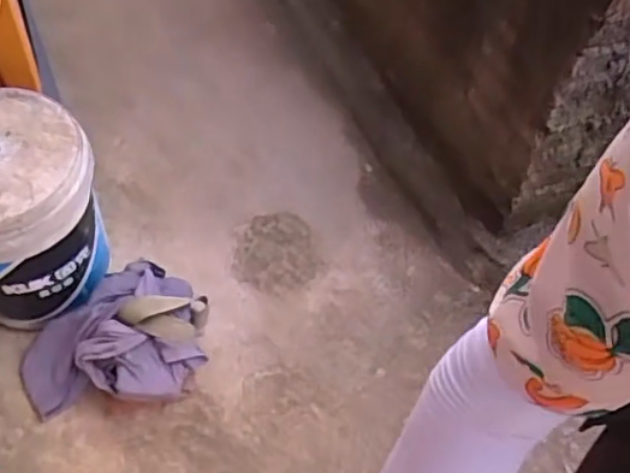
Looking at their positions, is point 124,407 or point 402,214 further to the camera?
point 402,214

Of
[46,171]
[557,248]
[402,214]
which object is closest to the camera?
[557,248]

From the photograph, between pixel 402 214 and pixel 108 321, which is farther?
pixel 402 214

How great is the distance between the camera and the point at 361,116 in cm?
162.1

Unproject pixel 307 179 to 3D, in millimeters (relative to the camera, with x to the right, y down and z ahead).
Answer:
(-18, -123, 1532)

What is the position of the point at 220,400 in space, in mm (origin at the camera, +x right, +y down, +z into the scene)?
(-168, 289, 1254)

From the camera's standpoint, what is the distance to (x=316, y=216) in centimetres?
146.8

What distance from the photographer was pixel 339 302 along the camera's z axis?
136.9 centimetres

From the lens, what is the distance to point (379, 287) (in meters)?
1.374

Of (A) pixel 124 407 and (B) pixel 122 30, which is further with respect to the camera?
(B) pixel 122 30

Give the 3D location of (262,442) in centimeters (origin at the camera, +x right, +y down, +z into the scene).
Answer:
(-9.1, 35.2, 122.4)

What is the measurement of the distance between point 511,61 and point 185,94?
31.05 inches

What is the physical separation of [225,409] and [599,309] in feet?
3.343

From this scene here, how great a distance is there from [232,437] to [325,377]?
194 millimetres

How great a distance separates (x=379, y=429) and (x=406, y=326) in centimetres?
20.6

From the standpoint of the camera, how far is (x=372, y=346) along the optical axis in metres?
1.316

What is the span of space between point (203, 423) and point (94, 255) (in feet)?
1.150

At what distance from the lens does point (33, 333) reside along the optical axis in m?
1.291

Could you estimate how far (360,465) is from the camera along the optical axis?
3.858 feet

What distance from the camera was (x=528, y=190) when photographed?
1.253 metres

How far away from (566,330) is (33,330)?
1166mm

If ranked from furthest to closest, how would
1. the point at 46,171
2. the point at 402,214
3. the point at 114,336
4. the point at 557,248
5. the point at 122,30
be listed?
the point at 122,30
the point at 402,214
the point at 114,336
the point at 46,171
the point at 557,248

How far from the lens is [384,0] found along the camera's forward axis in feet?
4.697
